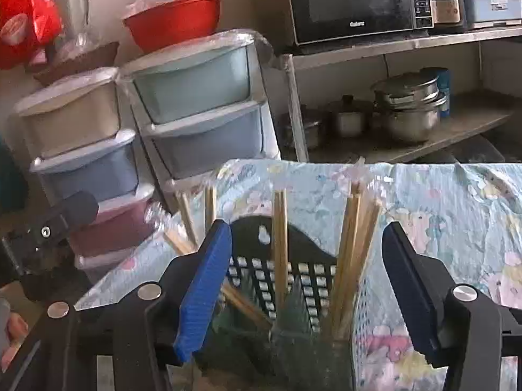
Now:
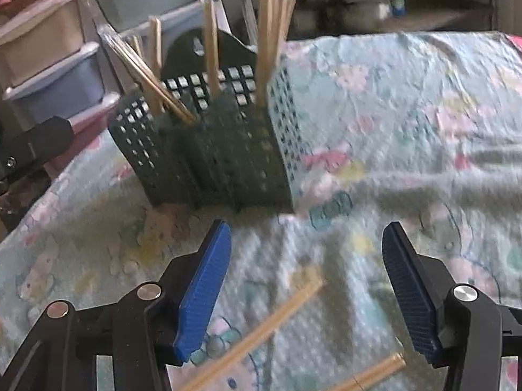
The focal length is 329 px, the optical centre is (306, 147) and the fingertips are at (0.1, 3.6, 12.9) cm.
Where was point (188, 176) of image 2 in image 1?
[246, 362]
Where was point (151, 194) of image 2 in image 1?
[200, 360]
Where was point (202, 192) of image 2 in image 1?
[259, 374]
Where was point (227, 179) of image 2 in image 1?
[288, 370]
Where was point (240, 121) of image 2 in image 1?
[308, 327]
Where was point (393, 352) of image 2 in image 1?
out of view
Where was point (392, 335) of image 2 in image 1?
out of view
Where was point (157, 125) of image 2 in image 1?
[217, 325]
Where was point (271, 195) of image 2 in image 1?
[333, 388]
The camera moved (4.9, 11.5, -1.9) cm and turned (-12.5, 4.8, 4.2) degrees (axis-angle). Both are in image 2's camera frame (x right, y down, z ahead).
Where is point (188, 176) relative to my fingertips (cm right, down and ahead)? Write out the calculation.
In image 1: (246, 362)
Lens distortion: too large to triangulate
Estimated depth ≈ 30.0 cm
Right of the camera ≈ -11.3 cm
Down from the camera ≈ 2.8 cm
From the fingertips = (right, down, depth) − fingertips = (-11.3, 2.8, 30.0) − (0.1, 3.6, 12.9) = (-11.4, -0.8, 17.1) cm
Between the fingers? no
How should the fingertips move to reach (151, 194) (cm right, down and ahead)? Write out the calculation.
In image 1: (200, 360)
Lens distortion: too large to triangulate
Estimated depth ≈ 32.9 cm
Right of the camera ≈ -16.9 cm
Down from the camera ≈ 5.1 cm
From the fingertips = (right, down, depth) − fingertips = (-16.9, 5.1, 32.9) − (0.1, 3.6, 12.9) = (-17.0, 1.5, 20.0) cm
Between the fingers? no
